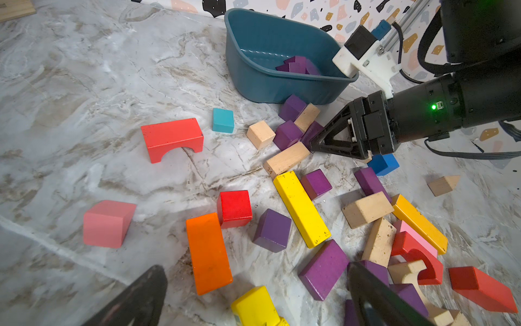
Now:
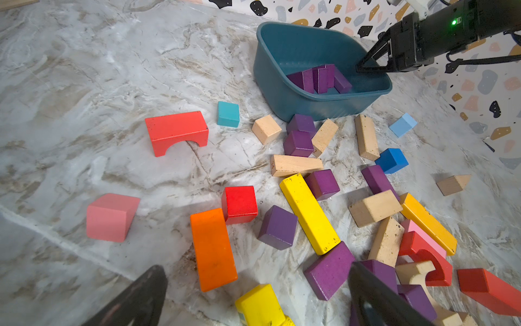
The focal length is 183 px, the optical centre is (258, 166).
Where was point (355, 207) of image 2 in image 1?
[348, 209]
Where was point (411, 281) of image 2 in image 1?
[403, 280]
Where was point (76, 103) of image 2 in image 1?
[72, 112]
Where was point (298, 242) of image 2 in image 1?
[292, 244]
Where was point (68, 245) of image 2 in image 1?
[65, 252]
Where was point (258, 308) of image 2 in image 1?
[253, 310]
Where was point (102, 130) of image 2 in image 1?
[98, 138]
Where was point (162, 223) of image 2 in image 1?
[159, 229]
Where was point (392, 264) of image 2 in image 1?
[385, 264]
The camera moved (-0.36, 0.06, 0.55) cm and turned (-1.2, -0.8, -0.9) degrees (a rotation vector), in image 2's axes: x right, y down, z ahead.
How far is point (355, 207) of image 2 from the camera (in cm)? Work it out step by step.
In image 1: (348, 209)
Lens distortion: small
With the camera's turn undone = (348, 209) rotated by (1.2, 0.8, 0.9) degrees = (350, 207)
Disparity in x = 350 − 355 = -5 px, too small to triangulate
Depth ≈ 24.1 cm
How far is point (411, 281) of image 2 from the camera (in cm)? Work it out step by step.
In image 1: (403, 280)
Lens distortion: small, but non-square pixels can throw off triangulation
Depth ≈ 21.1 cm
